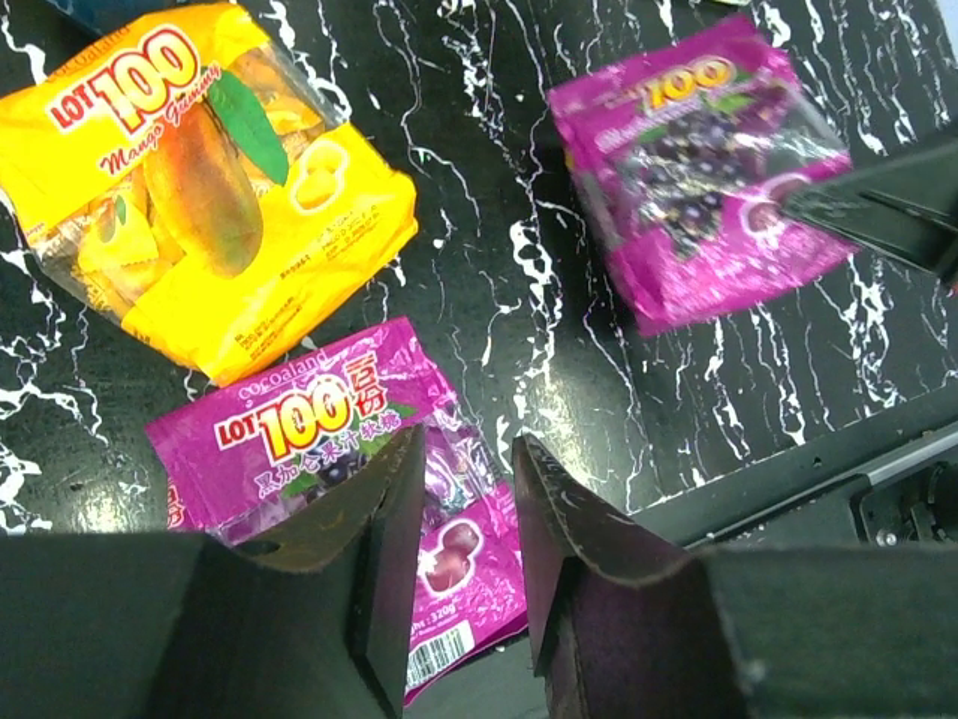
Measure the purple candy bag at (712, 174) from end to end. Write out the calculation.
Real span ~ 15.5 cm
Opposite edges: (663, 49), (763, 300)
Span in the image = sqrt((763 - 663)**2 + (300 - 49)**2) = 270 px
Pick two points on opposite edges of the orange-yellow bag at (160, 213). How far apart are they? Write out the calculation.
Real span ~ 13.7 cm
Opposite edges: (77, 295), (301, 77)
Span in the image = sqrt((301 - 77)**2 + (295 - 77)**2) = 313 px
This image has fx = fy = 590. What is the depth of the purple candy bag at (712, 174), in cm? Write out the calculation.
Distance = focal length * real span / span in the image = 590 * 15.5 / 270 = 33.9 cm
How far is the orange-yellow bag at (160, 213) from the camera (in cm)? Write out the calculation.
Distance = focal length * real span / span in the image = 590 * 13.7 / 313 = 25.8 cm
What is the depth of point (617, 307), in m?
0.40
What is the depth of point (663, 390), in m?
0.40
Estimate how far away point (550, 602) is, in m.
0.10
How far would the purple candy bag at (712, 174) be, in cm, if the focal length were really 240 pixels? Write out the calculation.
Distance = focal length * real span / span in the image = 240 * 15.5 / 270 = 13.8 cm
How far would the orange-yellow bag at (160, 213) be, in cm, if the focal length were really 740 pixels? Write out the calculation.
Distance = focal length * real span / span in the image = 740 * 13.7 / 313 = 32.4 cm
